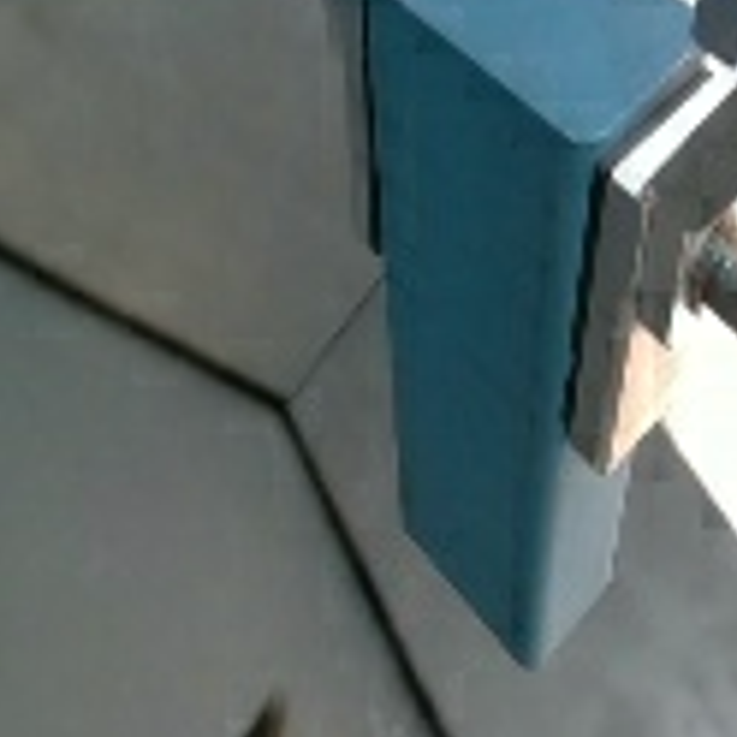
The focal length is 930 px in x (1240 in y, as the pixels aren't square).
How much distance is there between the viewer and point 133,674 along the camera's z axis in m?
0.31

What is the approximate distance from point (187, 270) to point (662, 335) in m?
0.40

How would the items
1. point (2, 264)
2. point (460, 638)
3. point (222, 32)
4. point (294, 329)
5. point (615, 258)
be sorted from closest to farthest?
1. point (615, 258)
2. point (2, 264)
3. point (460, 638)
4. point (222, 32)
5. point (294, 329)

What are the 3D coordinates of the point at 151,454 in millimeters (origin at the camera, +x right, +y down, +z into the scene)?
(-93, 29, 411)

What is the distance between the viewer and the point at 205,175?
19.54 inches

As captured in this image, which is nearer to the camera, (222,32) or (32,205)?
(32,205)

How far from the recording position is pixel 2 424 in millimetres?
346

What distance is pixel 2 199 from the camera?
16.26 inches

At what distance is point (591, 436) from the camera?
0.13 meters

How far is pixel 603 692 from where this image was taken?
44.6 cm

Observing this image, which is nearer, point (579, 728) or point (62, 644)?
point (62, 644)

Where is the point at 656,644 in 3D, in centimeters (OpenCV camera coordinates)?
(14.8, 10.6, 46.2)

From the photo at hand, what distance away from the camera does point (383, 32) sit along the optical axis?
129 mm

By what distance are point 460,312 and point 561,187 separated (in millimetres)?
32

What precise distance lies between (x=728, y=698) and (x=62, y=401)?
0.33 m

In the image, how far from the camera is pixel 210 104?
49.9 centimetres

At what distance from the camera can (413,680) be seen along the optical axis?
45.5 cm

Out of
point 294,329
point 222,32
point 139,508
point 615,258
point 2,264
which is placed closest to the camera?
point 615,258

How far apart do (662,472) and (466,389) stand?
1.344ft

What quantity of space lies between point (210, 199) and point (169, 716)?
243mm

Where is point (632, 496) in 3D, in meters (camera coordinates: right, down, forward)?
(0.150, 0.054, 0.515)

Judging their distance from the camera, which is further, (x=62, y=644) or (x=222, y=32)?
(x=222, y=32)
